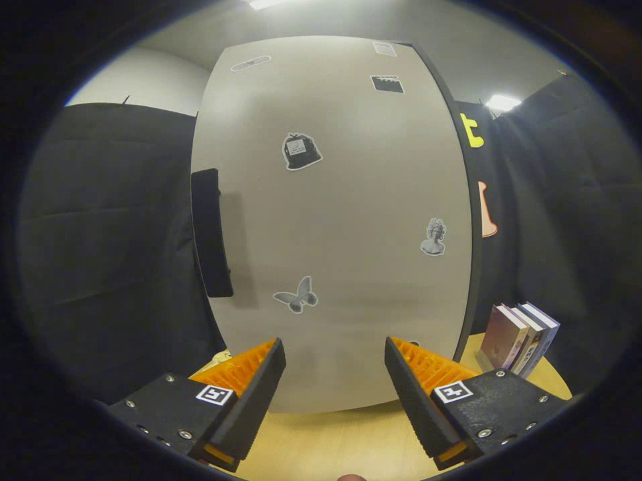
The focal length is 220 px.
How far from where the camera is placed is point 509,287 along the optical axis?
2.510 feet

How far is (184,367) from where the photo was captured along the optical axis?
0.71m

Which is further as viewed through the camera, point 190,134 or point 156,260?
point 190,134

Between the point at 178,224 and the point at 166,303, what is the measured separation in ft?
1.41

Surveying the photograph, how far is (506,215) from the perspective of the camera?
0.78 metres

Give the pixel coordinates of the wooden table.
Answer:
(338, 440)

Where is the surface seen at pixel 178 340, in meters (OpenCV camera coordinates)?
(-0.674, 0.512, 0.749)

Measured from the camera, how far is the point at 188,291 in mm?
881

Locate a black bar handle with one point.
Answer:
(212, 230)

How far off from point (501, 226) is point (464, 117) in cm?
73.0

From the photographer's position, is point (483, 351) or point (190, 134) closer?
point (483, 351)

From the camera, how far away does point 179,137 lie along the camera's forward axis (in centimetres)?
90.3

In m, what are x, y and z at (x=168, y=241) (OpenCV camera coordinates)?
(-0.716, -0.004, 0.844)

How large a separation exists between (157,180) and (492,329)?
4.825ft

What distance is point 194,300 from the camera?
0.89m

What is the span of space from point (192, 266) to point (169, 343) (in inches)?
17.59

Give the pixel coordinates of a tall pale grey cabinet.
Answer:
(338, 220)

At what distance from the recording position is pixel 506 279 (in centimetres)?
77.1

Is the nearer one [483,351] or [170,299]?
[483,351]

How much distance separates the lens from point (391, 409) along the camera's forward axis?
0.35m
